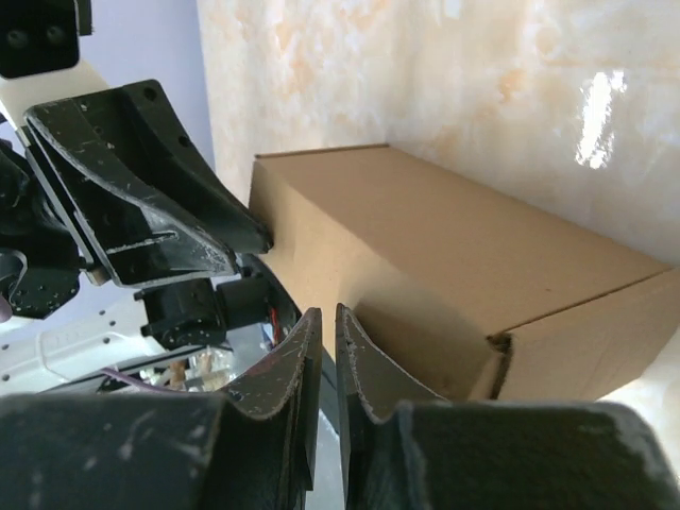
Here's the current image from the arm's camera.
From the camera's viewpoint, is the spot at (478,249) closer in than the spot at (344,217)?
yes

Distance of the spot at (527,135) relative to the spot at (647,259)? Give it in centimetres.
7 centimeters

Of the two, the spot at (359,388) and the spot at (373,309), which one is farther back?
the spot at (373,309)

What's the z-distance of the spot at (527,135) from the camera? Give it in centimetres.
18 centimeters

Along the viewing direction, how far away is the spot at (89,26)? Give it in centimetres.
22 centimeters

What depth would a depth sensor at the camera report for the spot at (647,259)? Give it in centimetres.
14 centimeters

